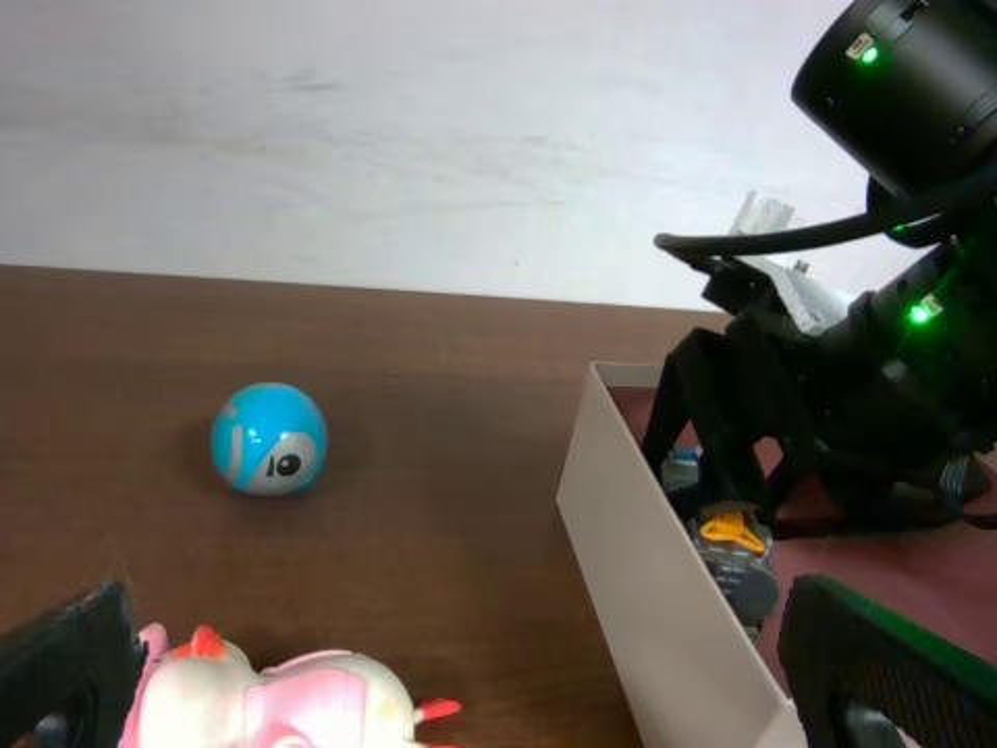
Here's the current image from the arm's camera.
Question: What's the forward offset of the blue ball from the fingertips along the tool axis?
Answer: approximately 216 mm

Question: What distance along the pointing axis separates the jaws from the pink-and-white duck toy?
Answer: approximately 73 mm

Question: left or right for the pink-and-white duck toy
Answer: left

